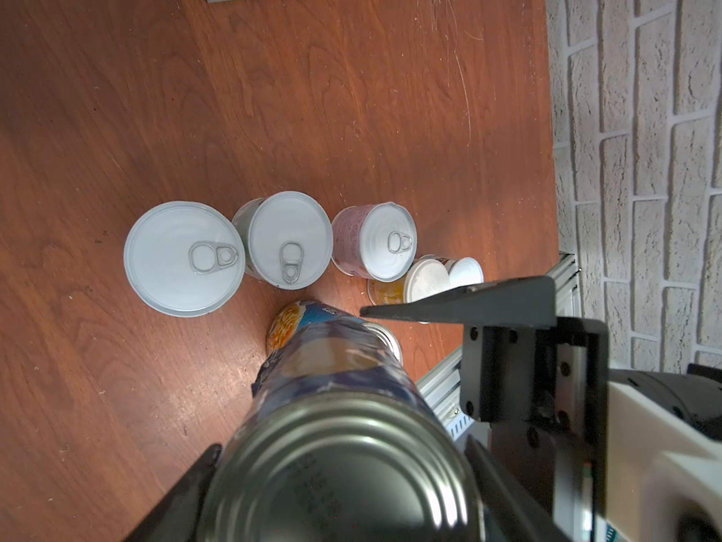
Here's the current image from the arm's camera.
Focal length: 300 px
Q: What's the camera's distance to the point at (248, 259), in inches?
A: 9.2
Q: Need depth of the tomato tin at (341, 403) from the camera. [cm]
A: 7.2
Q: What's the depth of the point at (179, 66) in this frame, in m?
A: 0.243
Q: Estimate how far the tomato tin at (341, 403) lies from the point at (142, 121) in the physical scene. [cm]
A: 26.8
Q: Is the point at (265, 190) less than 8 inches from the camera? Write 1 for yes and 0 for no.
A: 0
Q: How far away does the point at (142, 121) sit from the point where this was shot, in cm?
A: 23.1
